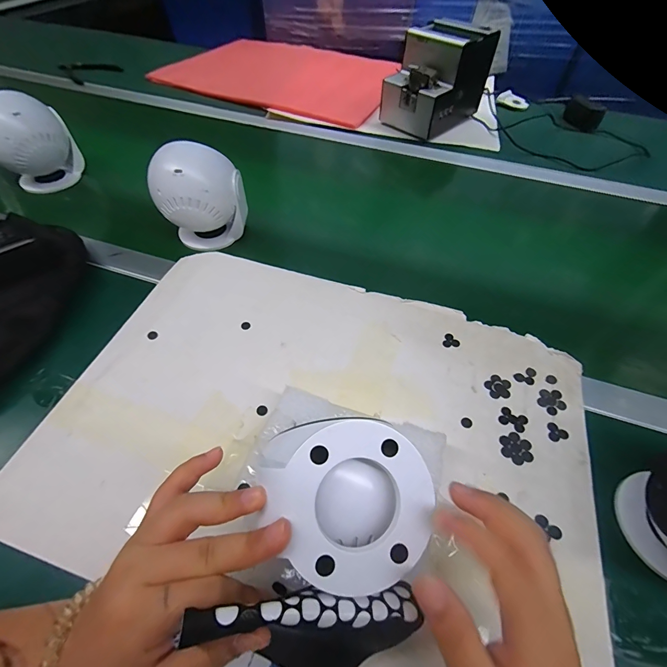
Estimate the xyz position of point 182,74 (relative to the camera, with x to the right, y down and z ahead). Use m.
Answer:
(-0.372, -0.638, 0.854)

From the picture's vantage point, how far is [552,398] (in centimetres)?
35.2

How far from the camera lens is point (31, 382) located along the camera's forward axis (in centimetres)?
34.8

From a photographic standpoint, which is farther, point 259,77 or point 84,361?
point 259,77

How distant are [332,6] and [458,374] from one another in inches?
41.19

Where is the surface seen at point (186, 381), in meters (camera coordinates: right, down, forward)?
(-0.152, 0.049, 0.357)

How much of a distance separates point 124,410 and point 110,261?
0.762 feet

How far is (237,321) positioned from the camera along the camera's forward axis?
40.0 centimetres

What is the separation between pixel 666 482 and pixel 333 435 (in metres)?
0.268

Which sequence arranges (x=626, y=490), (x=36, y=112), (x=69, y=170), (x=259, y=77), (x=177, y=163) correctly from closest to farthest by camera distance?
(x=626, y=490)
(x=177, y=163)
(x=36, y=112)
(x=69, y=170)
(x=259, y=77)

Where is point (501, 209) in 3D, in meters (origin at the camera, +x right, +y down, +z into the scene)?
(0.566, -0.418, 1.167)

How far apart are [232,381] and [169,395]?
0.063 m

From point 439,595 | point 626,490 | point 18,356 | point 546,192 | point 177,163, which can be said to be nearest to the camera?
point 439,595

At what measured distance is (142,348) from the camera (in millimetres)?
377

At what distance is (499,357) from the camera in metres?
0.378

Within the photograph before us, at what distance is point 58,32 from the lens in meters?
1.015

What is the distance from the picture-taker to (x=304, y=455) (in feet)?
0.607

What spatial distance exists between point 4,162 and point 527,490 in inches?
31.15

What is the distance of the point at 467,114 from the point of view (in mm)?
747

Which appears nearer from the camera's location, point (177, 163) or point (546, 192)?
point (177, 163)

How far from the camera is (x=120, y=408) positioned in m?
0.337

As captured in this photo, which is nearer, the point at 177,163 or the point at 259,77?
the point at 177,163

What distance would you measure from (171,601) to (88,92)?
106.8cm
